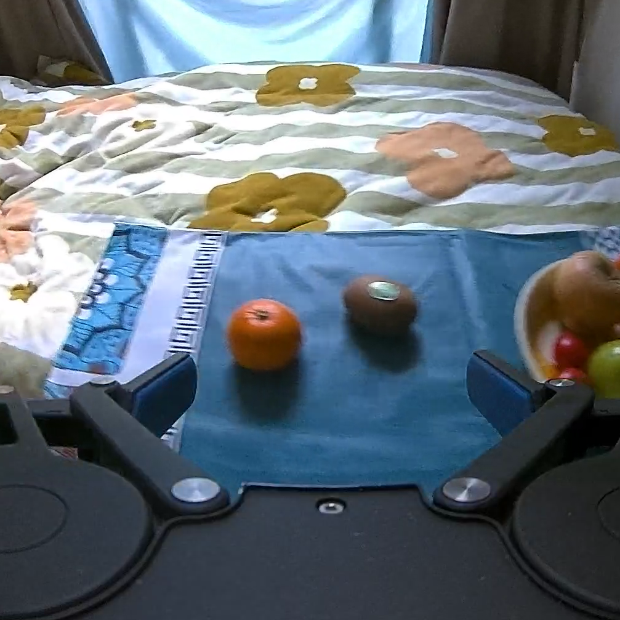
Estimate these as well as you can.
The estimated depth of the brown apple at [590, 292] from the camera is 329 mm.
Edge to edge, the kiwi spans 62 mm.
